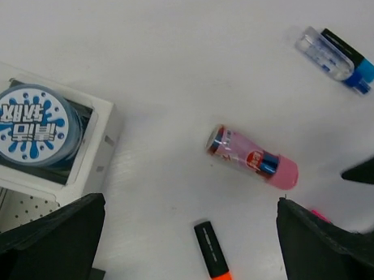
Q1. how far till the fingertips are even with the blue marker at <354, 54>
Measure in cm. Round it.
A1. 34

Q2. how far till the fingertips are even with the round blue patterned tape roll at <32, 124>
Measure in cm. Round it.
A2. 10

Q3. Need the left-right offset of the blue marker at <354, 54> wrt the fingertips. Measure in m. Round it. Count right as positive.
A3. +0.23

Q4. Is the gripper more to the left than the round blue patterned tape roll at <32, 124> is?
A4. no

